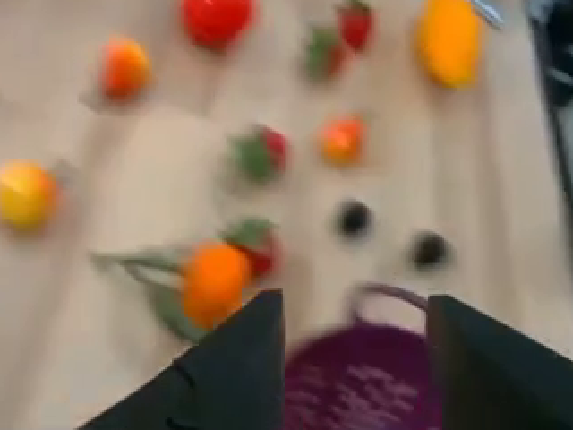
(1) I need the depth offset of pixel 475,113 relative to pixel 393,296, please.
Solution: around 9.0 centimeters
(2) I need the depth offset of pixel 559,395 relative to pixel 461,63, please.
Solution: around -34.9 centimeters
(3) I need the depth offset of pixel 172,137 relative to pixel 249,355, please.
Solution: around 24.2 centimeters
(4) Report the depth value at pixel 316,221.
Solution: around 33.3 centimeters
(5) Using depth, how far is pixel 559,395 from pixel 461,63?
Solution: around 38.4 centimeters
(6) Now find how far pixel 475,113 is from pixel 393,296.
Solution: around 17.0 centimeters
